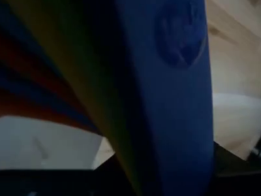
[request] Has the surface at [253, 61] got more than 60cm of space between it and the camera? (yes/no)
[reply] no
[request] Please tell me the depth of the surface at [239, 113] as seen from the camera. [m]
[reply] approximately 0.401m
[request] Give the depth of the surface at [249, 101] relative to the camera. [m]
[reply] approximately 0.408m
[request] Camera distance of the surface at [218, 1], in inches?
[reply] approximately 7.8in
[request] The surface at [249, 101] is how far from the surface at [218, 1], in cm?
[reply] approximately 28.0cm
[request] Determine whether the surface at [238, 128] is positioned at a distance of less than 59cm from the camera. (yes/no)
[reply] yes
